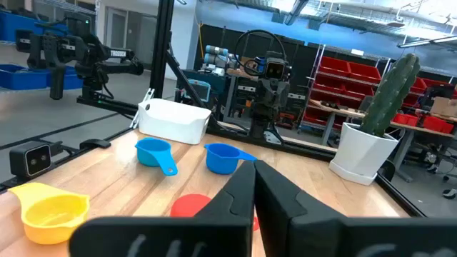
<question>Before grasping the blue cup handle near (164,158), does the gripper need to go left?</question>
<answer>Yes.</answer>
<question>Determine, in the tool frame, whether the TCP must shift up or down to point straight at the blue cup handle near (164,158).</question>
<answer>Down.</answer>
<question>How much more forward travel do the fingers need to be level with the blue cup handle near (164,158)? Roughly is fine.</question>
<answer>31 cm.</answer>
